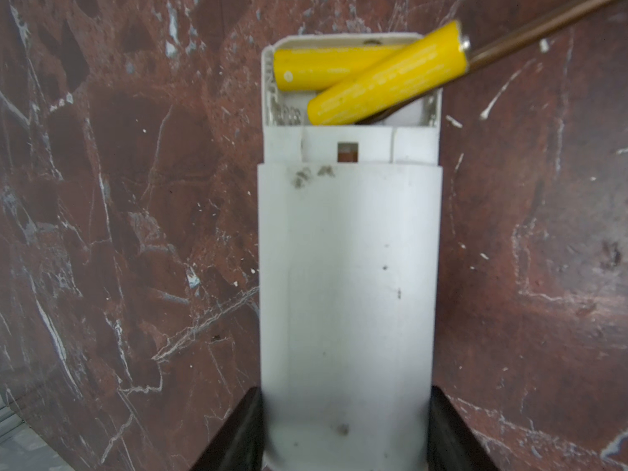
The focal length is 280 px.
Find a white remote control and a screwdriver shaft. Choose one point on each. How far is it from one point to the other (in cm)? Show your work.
White remote control: at (349, 276), depth ≈ 7.7 cm
Screwdriver shaft: at (547, 23), depth ≈ 6.5 cm
Offset across the image ≈ 7.3 cm
Depth offset = 7.7 - 6.5 = 1.2 cm
Distance = √(offset across the image² + depth offset²) = √(7.3² + 1.2²) = 7.4 cm
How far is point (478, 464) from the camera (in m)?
0.063
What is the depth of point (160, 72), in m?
0.132
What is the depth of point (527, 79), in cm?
8.1
